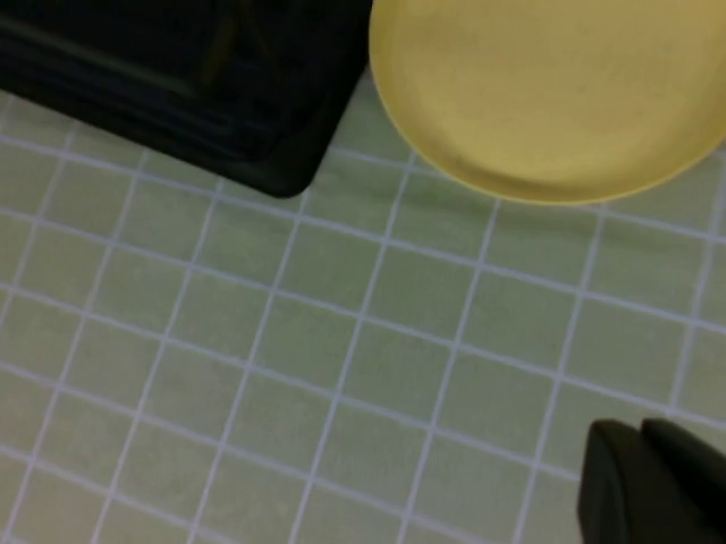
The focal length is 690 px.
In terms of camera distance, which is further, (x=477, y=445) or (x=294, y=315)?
(x=294, y=315)

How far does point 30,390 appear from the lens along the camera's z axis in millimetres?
372

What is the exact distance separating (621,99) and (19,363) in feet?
1.133

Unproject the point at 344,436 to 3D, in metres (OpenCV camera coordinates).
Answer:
(-0.008, 0.073, 0.336)

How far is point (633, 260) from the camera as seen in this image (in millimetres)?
331

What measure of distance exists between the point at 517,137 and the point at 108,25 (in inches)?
9.10

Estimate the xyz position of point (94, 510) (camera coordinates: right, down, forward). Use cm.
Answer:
(-13.5, 11.4, 35.4)

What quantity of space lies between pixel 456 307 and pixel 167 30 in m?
0.216

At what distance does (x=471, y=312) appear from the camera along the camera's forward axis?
13.31 inches

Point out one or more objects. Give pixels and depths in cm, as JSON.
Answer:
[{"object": "plate", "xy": [545, 92], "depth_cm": 35.9}, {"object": "rack", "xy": [204, 81], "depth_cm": 25.5}]

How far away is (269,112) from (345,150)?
0.157 feet

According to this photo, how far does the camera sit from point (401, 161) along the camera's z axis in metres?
0.363

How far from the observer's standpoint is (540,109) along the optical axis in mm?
357

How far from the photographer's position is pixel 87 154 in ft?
1.289

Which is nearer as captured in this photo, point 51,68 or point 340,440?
point 340,440

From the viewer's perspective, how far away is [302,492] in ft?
1.096

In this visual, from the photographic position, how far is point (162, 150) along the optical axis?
377mm

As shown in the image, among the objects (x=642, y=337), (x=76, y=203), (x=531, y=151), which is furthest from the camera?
(x=76, y=203)
